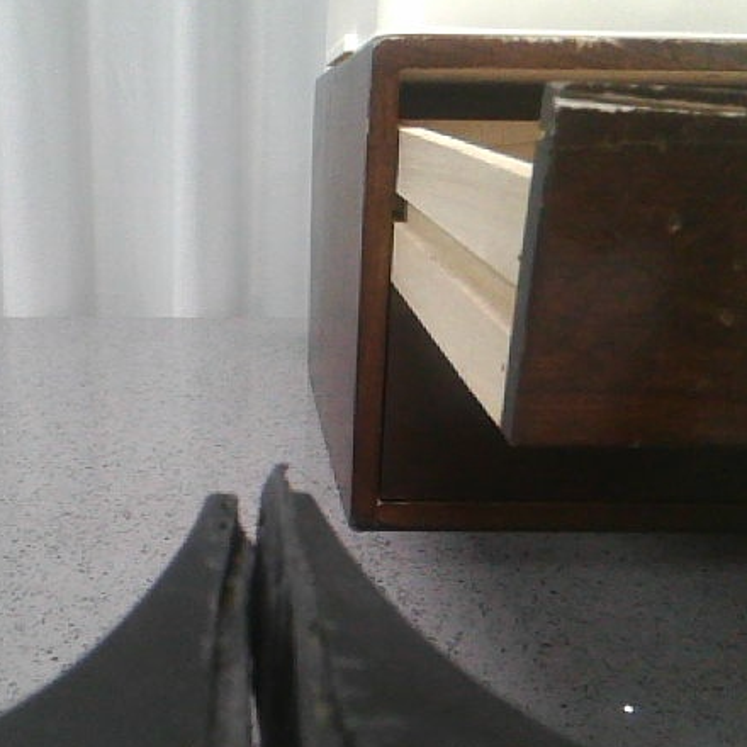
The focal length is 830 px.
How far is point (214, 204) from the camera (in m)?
0.776
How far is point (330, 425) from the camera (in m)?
0.459
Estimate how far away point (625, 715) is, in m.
0.265
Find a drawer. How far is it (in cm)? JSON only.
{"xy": [598, 255], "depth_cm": 18.0}
